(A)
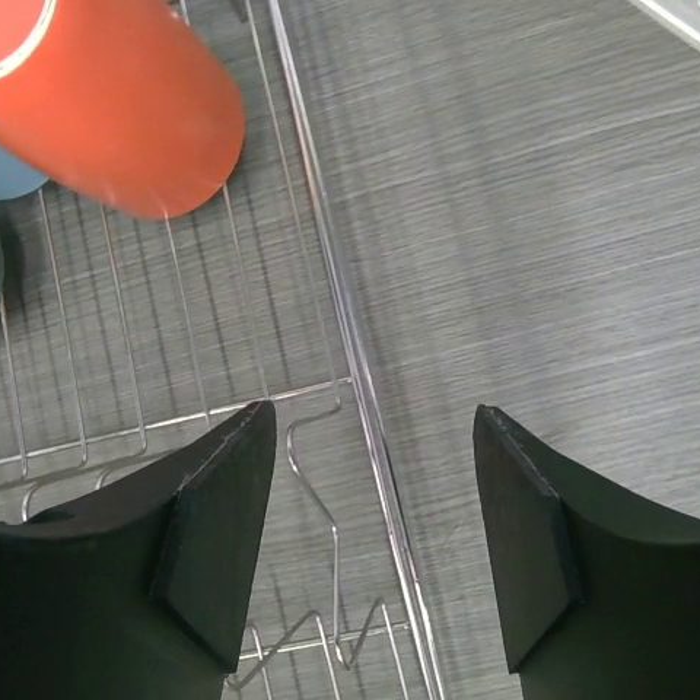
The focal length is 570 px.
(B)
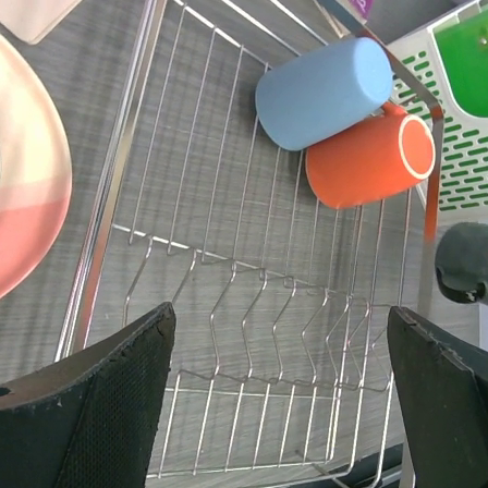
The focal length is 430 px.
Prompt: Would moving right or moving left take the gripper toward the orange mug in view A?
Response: Left.

